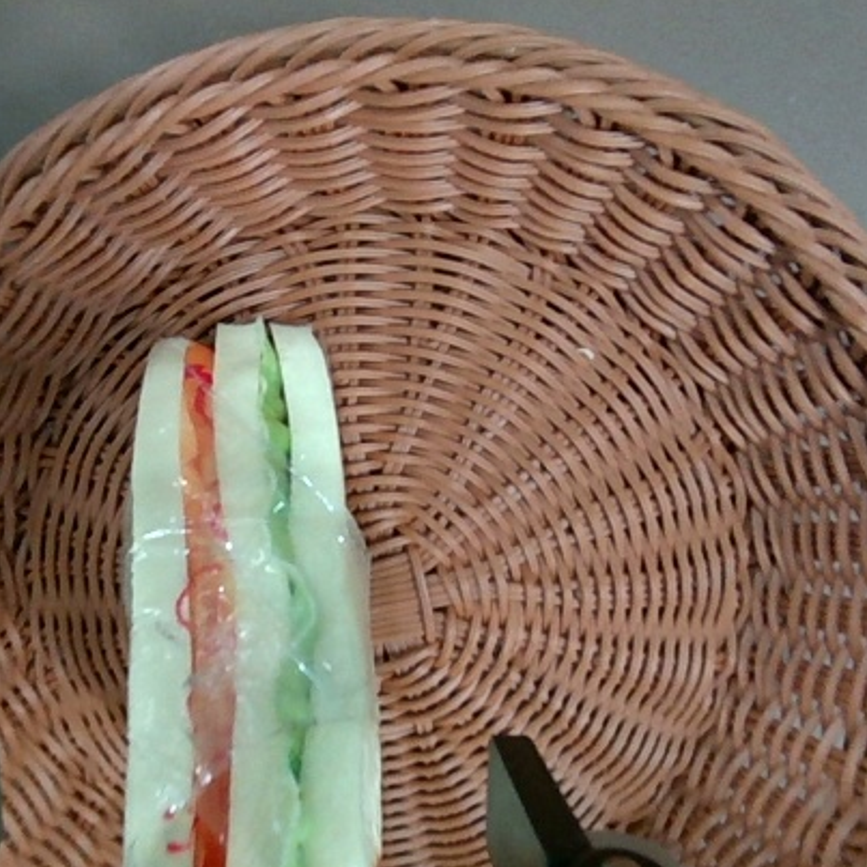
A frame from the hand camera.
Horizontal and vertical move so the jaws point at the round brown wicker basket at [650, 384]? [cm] You'd go 10.7 cm right and 6.7 cm up.
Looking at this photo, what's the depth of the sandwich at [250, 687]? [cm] The depth is 16.4 cm.
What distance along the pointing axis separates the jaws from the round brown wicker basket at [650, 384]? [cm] Still 8.0 cm.
